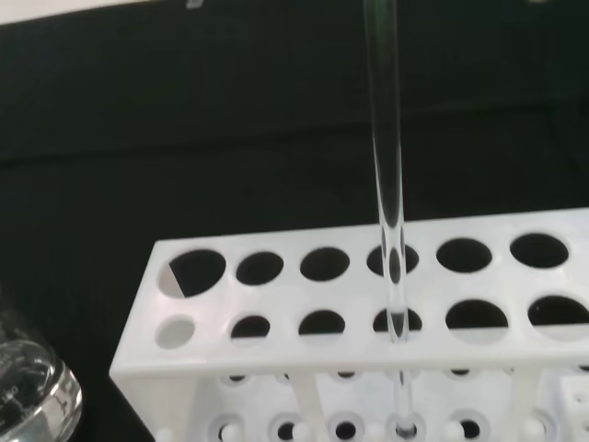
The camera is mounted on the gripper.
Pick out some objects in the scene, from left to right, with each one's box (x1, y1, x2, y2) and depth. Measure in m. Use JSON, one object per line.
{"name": "clear glass beaker", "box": [0, 292, 82, 442], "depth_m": 0.277}
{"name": "white test tube rack", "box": [110, 209, 589, 442], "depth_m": 0.214}

